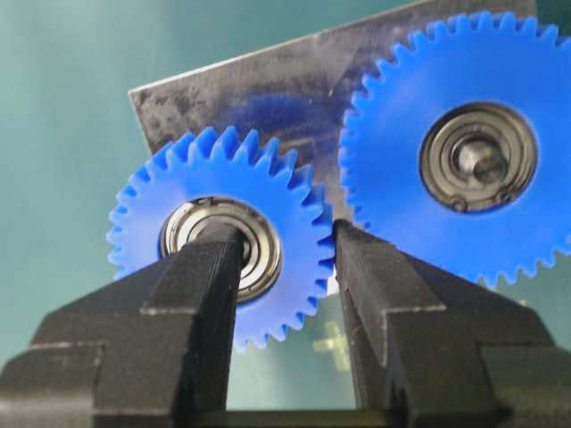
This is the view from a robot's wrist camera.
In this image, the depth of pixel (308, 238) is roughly 0.15 m.
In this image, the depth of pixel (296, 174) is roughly 0.15 m.
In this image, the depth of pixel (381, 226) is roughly 0.18 m.
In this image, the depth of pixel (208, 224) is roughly 0.15 m.
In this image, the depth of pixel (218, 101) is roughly 0.22 m.
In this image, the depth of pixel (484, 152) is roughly 0.16 m.
